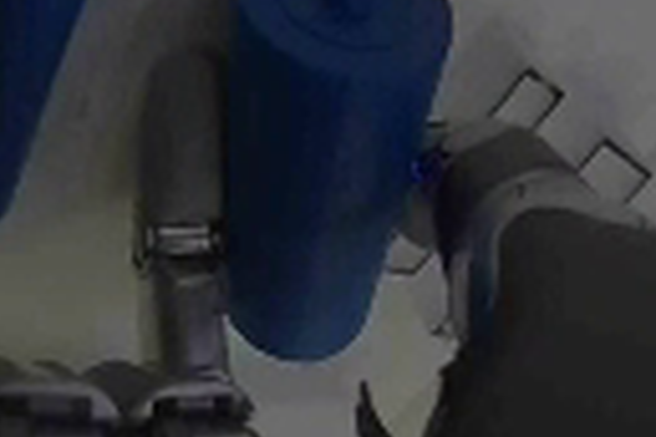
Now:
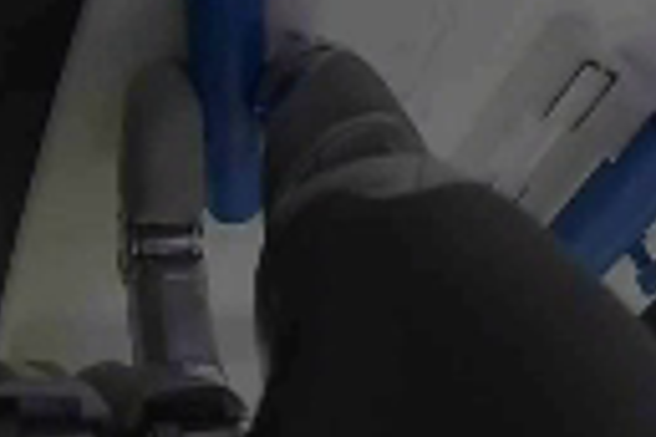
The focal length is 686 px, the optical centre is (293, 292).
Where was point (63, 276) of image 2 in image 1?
out of view
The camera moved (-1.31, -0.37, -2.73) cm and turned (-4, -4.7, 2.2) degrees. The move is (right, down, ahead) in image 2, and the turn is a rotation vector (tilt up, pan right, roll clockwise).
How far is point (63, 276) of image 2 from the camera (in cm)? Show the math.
In image 1: out of view, so can't triangulate
Estimated depth ~ 15.4 cm
